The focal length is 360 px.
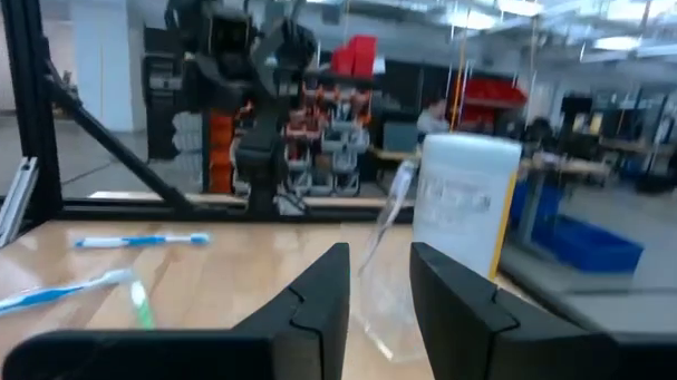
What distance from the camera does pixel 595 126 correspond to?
4875 mm

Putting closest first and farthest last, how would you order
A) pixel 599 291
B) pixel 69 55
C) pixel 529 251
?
1. pixel 599 291
2. pixel 529 251
3. pixel 69 55

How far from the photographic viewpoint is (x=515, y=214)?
3.225 meters

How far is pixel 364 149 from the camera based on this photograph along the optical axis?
231.6cm

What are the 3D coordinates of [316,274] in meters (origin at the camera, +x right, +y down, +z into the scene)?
(-0.005, 0.019, 0.081)

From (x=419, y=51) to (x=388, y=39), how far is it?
447 mm

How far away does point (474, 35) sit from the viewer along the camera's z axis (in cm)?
471.5

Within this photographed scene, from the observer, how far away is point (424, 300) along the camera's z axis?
9.0cm

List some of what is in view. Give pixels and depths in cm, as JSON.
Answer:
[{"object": "station", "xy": [463, 204], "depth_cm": 37.8}]

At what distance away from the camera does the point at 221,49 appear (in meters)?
0.420

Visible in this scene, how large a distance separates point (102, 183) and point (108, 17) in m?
2.371

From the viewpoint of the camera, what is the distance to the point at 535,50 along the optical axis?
4.739 meters

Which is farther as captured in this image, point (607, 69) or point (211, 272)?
point (607, 69)

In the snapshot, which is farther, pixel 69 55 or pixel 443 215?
pixel 69 55

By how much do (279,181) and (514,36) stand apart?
5.108m

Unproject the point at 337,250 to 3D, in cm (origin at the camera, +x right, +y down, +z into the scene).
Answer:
(0.0, 1.7, 9.9)

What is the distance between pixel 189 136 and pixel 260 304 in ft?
8.232

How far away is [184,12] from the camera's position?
17.14 inches
